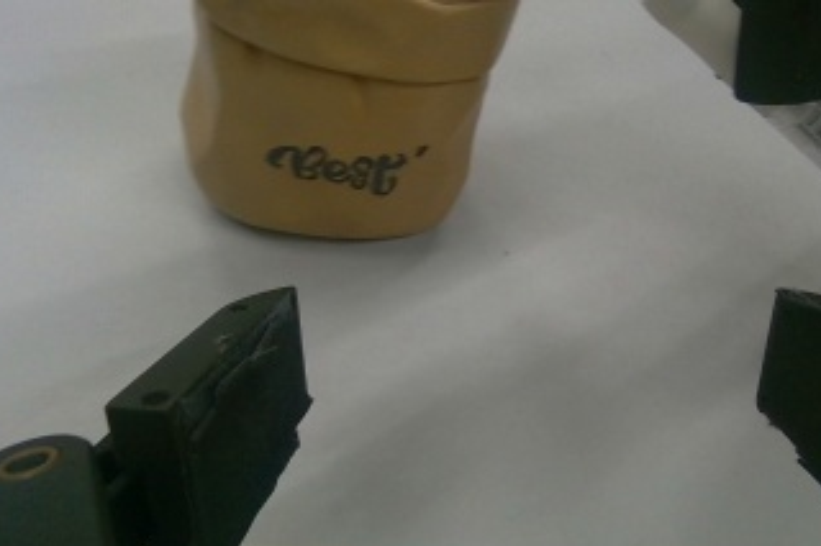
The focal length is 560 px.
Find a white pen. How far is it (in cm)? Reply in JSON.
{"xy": [817, 126], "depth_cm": 12.2}
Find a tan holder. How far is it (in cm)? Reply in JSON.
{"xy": [337, 88], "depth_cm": 12.4}
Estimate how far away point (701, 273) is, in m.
0.207
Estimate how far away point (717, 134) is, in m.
0.268
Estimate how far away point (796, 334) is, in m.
0.087
